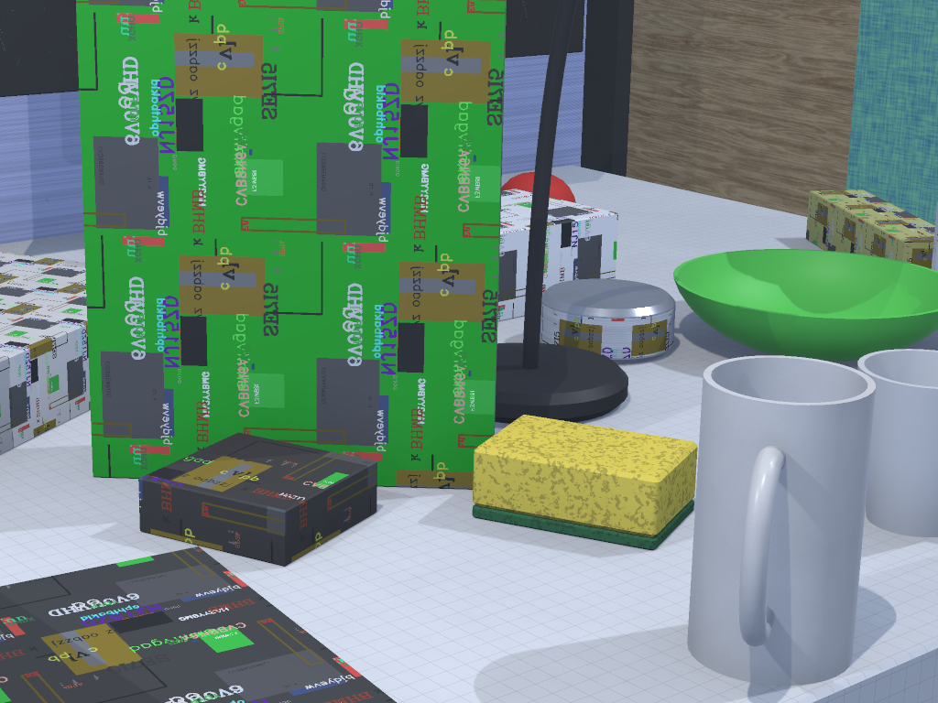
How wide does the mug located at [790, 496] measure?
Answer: 0.065 metres
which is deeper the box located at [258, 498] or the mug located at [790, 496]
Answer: the box
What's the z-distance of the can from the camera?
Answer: 1.132 metres
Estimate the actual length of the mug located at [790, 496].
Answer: 0.131 metres
